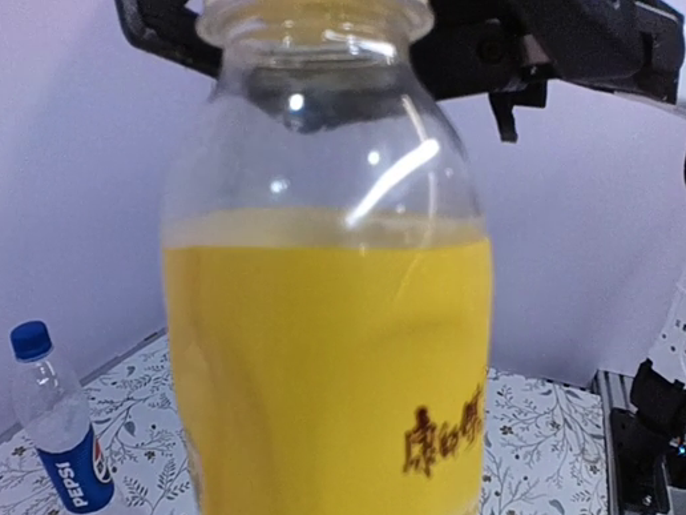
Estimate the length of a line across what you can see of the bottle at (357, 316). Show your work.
True size ≈ 3.7 cm
Edges: (169, 316), (489, 316)
Size in pixels = 489 − 169 = 320 px
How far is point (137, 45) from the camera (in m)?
0.070
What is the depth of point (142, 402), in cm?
56.8
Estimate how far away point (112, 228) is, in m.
0.623
